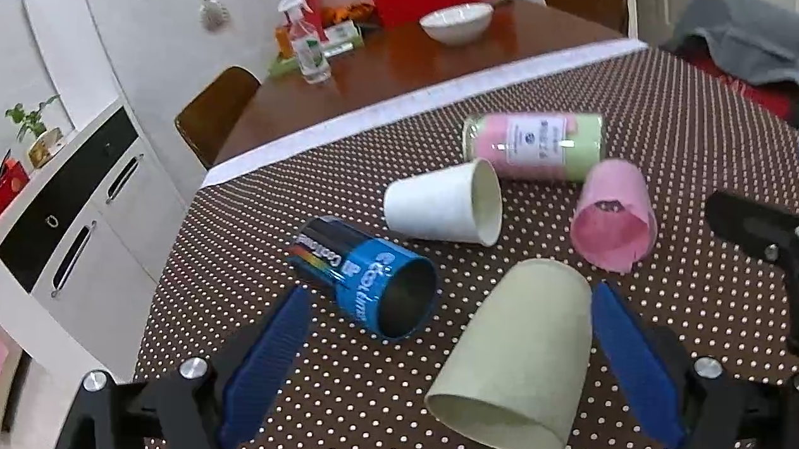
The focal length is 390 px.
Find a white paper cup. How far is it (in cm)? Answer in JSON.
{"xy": [457, 202], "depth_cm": 30.2}
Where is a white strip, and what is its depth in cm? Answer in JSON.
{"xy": [436, 96], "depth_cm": 61.0}
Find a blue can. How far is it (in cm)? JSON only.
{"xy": [383, 284], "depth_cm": 24.6}
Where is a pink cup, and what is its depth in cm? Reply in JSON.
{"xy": [615, 227], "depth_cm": 30.9}
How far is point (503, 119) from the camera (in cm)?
37.1
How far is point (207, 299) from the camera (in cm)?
35.0
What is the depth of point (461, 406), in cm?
21.0
